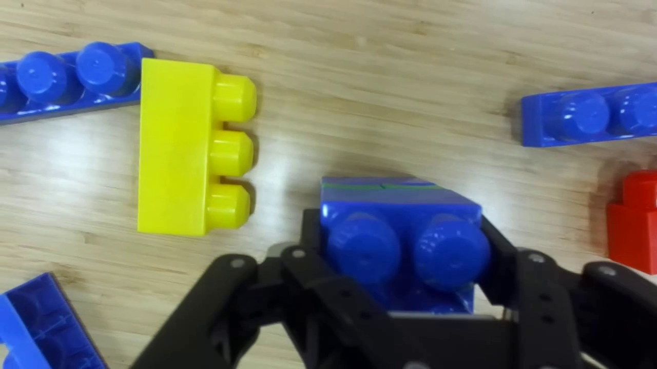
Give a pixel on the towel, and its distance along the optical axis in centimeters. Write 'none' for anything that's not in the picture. none
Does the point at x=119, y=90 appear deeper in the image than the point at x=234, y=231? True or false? false
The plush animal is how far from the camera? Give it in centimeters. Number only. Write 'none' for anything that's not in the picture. none
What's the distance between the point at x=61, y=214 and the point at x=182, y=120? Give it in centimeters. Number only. 11.5
